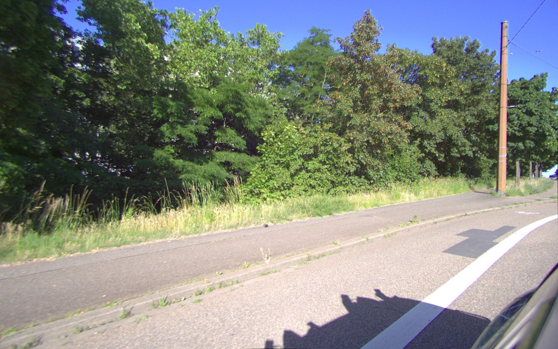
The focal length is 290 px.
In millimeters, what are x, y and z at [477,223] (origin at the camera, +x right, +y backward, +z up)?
(6212, -8841, -1537)

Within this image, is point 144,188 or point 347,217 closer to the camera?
point 347,217

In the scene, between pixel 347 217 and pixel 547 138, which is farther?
pixel 547 138

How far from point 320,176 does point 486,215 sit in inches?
244

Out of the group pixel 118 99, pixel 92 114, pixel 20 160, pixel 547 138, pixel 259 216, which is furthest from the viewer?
pixel 547 138

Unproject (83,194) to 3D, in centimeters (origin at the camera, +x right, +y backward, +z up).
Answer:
(-875, -1319, -101)

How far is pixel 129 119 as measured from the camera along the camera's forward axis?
69.1 feet

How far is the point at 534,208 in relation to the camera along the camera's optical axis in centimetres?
1312

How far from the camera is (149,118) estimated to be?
1834 cm

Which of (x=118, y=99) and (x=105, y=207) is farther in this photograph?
(x=118, y=99)

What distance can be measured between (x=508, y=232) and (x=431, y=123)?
648 inches

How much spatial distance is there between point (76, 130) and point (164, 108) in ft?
14.7

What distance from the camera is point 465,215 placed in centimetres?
1061

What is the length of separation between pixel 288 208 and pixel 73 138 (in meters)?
10.5

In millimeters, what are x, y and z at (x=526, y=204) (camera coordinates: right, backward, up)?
(12976, -14882, -1626)

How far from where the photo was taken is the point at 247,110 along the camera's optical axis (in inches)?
754

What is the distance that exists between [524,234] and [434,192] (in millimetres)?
10406

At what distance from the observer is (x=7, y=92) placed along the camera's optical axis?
19.7ft

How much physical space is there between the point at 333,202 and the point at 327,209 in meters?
0.81

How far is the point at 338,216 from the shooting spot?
9.22 meters

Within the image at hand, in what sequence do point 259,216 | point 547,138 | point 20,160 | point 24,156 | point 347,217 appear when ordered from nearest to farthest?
point 259,216 → point 347,217 → point 20,160 → point 24,156 → point 547,138

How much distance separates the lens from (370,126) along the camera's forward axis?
14.9 m

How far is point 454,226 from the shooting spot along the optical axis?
27.0 ft
